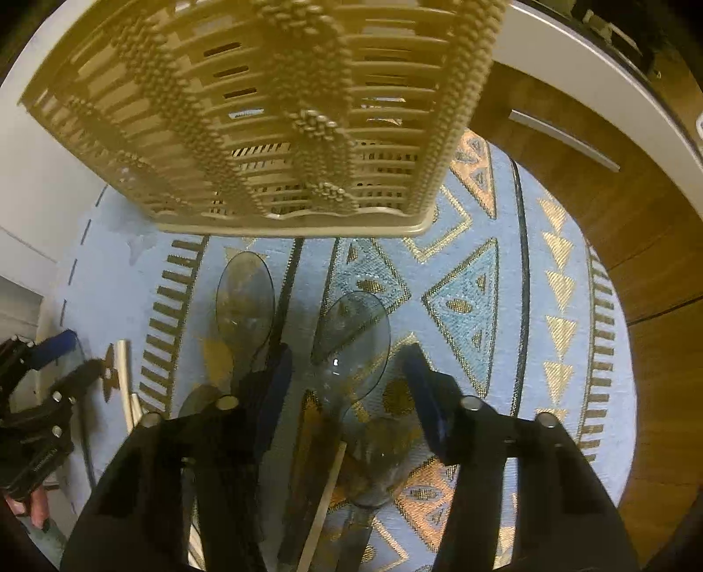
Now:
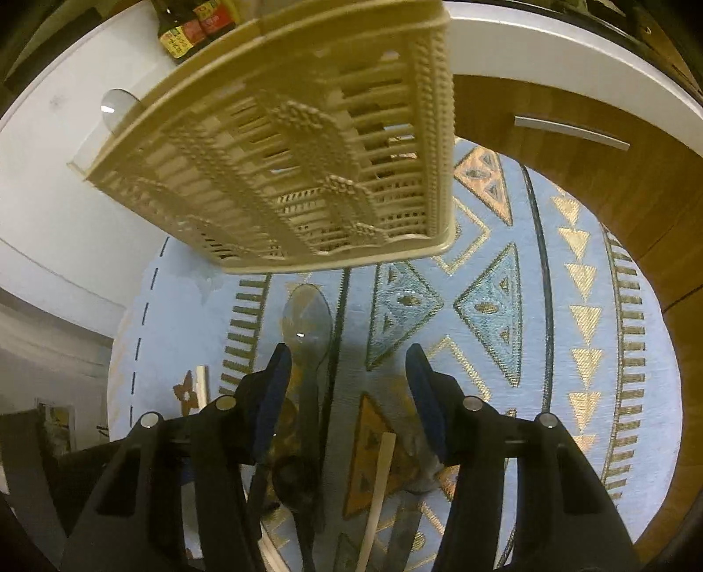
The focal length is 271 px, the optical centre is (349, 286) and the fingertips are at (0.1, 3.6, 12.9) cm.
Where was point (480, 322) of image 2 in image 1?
[450, 321]
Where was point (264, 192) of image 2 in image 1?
[214, 123]
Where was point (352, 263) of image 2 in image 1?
[307, 233]
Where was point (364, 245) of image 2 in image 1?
[325, 212]
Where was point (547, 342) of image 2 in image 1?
[520, 352]
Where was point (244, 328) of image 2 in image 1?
[172, 298]
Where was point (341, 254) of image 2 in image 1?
[296, 220]
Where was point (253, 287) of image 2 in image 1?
[187, 249]
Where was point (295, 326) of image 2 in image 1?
[231, 303]
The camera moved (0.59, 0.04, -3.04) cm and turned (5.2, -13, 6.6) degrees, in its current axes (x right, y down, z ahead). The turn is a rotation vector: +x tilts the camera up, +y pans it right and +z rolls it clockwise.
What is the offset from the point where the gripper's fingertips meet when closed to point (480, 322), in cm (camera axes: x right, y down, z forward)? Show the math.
Match in image 1: (450, 321)
Lens distortion: too large to triangulate
Estimated depth ≈ 14.5 cm
Right of the camera ≈ 7.6 cm
Down from the camera ≈ 2.1 cm
Offset = (right, down, depth) - fingertips = (7.6, 2.1, 14.5) - (0.1, 3.6, 12.9) = (7.5, -1.5, 1.6) cm
Between the fingers? no
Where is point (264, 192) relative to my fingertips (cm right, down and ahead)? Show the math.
Match in image 1: (214, 123)
Lens distortion: too large to triangulate
Estimated depth ≈ 11.1 cm
Right of the camera ≈ -3.8 cm
Down from the camera ≈ -4.1 cm
Offset = (right, down, depth) - fingertips = (-3.8, -4.1, 11.1) - (0.1, 3.6, 12.9) = (-3.9, -7.7, -1.8) cm
Between the fingers? no
